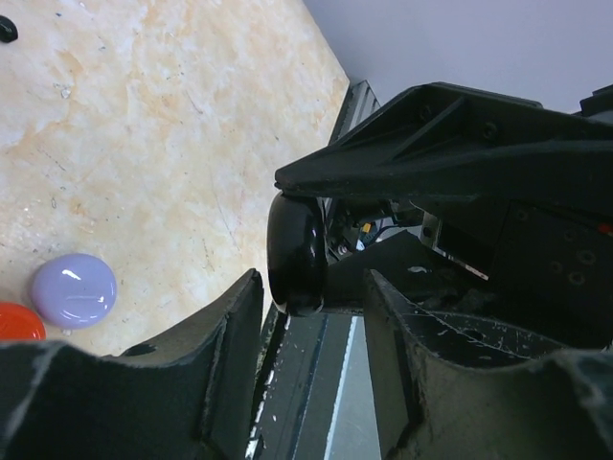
Q1. The black disc located at (x=295, y=254) — how wide is it in reality? Give it in mm. Answer in a sentence.
A1. A grasp on the black disc located at (x=295, y=254) requires a jaw opening of about 19 millimetres.

Q2. how long is the thing, the black disc located at (x=295, y=254)
Give it in mm. Answer in a sentence.
A2. The object referred to as the black disc located at (x=295, y=254) is roughly 42 millimetres long.

Q3. Depth to the black disc located at (x=295, y=254), please. Give it in mm. Answer in a sentence.
A3. In camera coordinates, the black disc located at (x=295, y=254) has a depth of 121 millimetres.

